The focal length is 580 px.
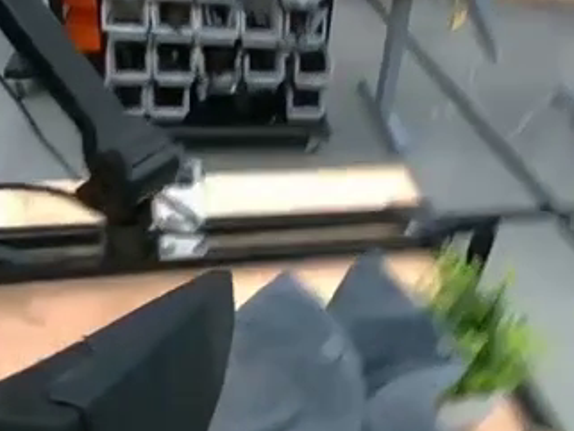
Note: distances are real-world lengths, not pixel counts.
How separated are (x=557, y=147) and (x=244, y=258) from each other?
8.276 ft

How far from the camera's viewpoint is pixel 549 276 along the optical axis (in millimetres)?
1977

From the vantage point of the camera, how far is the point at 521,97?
10.394 feet

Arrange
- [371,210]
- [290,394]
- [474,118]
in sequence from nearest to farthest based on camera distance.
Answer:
[290,394] → [371,210] → [474,118]

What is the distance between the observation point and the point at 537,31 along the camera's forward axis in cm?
403.0

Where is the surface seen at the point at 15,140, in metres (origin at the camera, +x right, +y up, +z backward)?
(-1.058, 0.298, -2.372)

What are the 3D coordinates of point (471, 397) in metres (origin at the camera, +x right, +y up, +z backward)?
(0.154, -0.151, -0.470)

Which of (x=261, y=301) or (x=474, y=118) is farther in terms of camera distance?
(x=474, y=118)

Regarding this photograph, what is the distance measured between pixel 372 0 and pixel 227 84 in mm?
2437

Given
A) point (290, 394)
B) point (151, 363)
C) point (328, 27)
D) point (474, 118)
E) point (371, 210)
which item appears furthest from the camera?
point (474, 118)

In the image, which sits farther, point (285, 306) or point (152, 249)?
point (152, 249)

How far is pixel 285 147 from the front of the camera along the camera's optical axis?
248.4 cm

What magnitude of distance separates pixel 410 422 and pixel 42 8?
0.504 meters

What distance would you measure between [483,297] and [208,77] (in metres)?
1.999

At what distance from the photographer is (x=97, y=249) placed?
68.5cm

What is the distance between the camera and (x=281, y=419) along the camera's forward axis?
397 millimetres

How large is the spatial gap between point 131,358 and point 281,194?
729 mm

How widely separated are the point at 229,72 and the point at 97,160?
5.908 ft

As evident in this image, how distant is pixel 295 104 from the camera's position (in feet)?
7.941

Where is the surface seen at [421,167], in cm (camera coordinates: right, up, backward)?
(59.7, 21.4, -250.1)

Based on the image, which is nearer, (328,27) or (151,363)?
(151,363)

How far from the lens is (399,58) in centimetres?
269.2

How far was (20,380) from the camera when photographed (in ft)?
0.226
